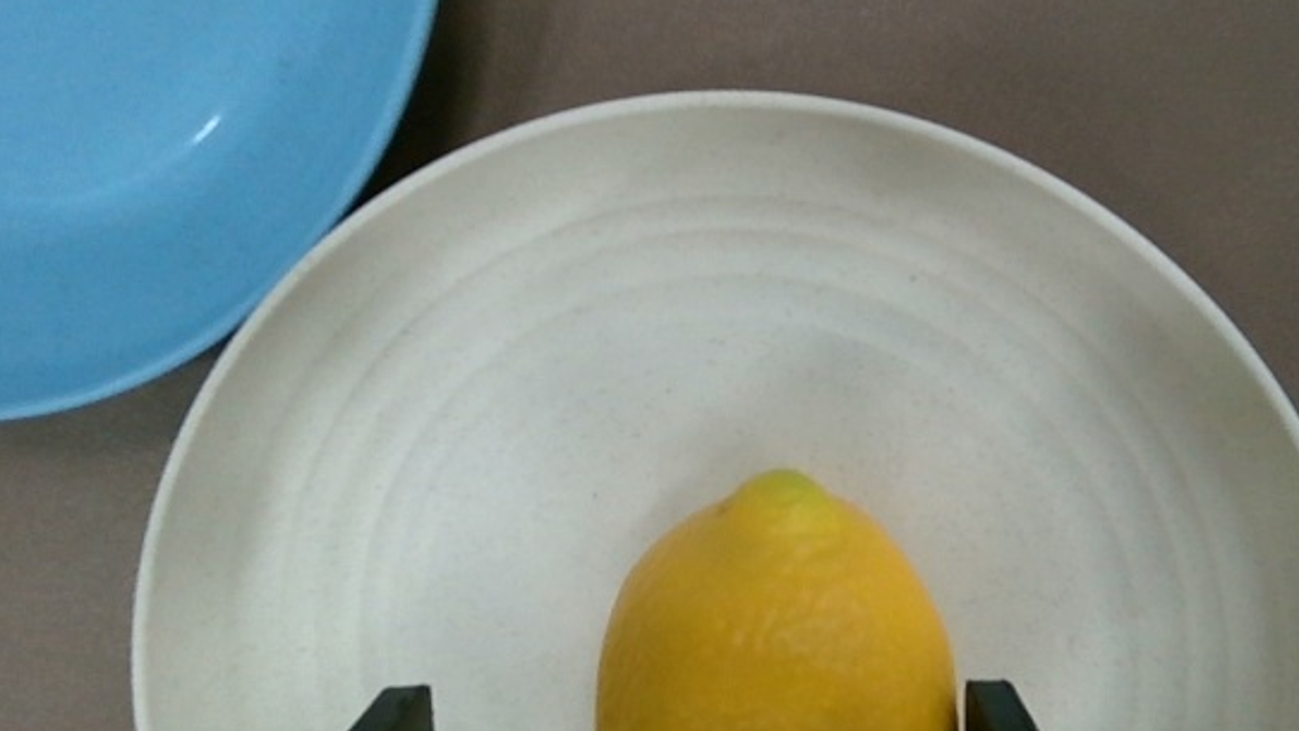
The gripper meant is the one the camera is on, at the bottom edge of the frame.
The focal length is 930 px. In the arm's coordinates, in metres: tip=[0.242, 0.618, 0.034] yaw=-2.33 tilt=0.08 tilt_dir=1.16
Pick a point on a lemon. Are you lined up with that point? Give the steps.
Lemon: pixel (780, 708)
Spot straight below the gripper: (699, 700)
Offset right in the picture: about 0.016 m
Offset up in the picture: about 0.014 m
Picture right, in the arm's axes = (cos(yaw), sin(yaw)) = (cos(-2.33), sin(-2.33)) = (-0.688, -0.725)
Picture up, in the arm's axes = (-sin(yaw), cos(yaw)) = (0.725, -0.688)
Move = offset right * picture right + offset up * picture up = 0.016 * (-0.688, -0.725) + 0.014 * (0.725, -0.688) = (-0.001, -0.021) m
Target = tip + move = (0.242, 0.618) + (-0.001, -0.021) = (0.241, 0.597) m
Length of the move = sqrt((-0.001)^2 + (-0.021)^2) = 0.021 m
Lined up (within 0.02 m)? 0.021 >= 0.02, so no
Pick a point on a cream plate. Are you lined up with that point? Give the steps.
Cream plate: pixel (1139, 408)
Spot straight below the gripper: (699, 700)
Offset right in the picture: about 0.079 m
Offset up in the picture: about 0.049 m
Picture right, in the arm's axes = (cos(yaw), sin(yaw)) = (cos(-2.33), sin(-2.33)) = (-0.688, -0.725)
Picture up, in the arm's axes = (-sin(yaw), cos(yaw)) = (0.725, -0.688)
Move = offset right * picture right + offset up * picture up = 0.079 * (-0.688, -0.725) + 0.049 * (0.725, -0.688) = (-0.019, -0.091) m
Target = tip + move = (0.242, 0.618) + (-0.019, -0.091) = (0.223, 0.527) m
Length of the move = sqrt((-0.019)^2 + (-0.091)^2) = 0.093 m
Lined up (within 0.02 m)? 0.093 >= 0.02, so no
